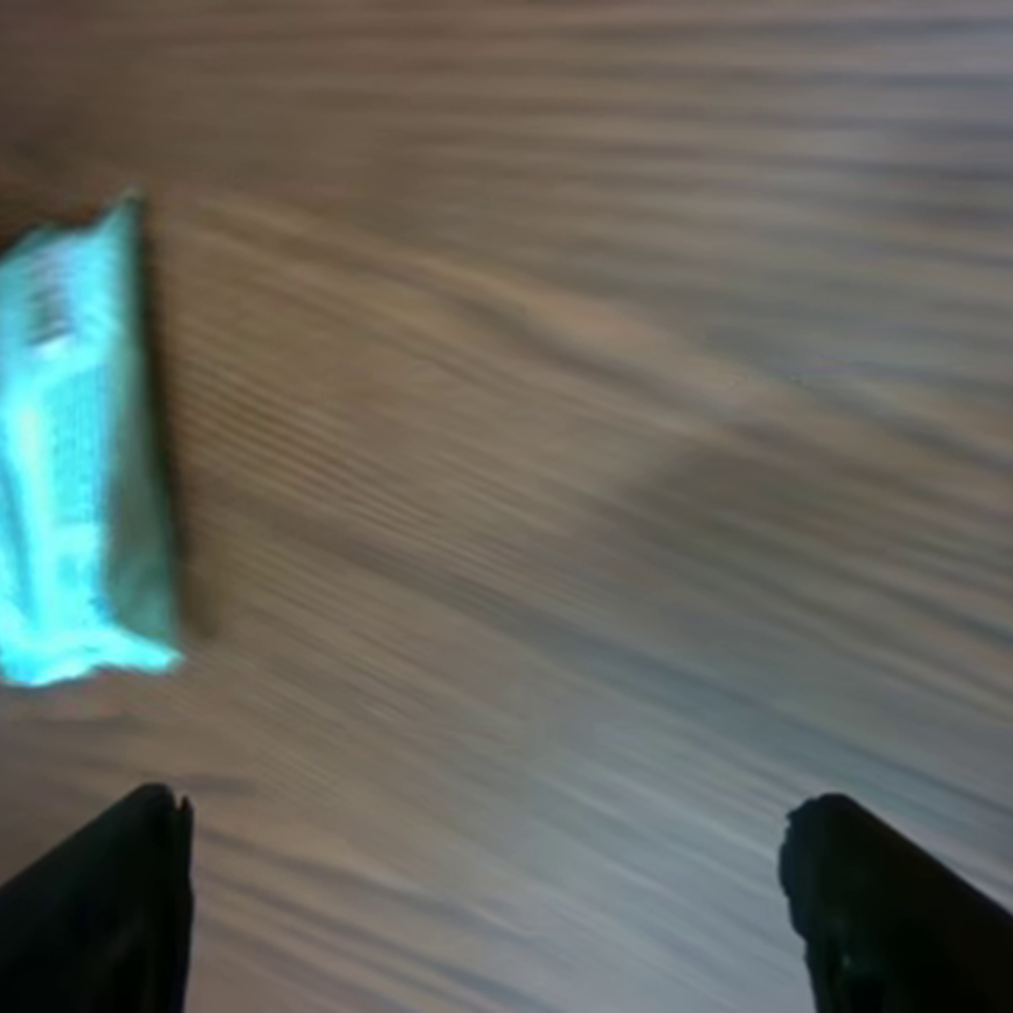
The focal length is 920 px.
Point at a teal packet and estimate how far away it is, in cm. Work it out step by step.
Pixel: (23, 325)
Endpoints: (21, 243), (64, 679)
Size in the image = sqrt((64 - 21)^2 + (679 - 243)^2) = 438 px
True size: about 12.1 cm
Distance from the camera = focal length * true size / size in the image = 920 * 12.1 / 438 = 25.4 cm
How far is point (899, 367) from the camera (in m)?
0.173
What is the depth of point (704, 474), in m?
0.193
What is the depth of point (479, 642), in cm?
22.6
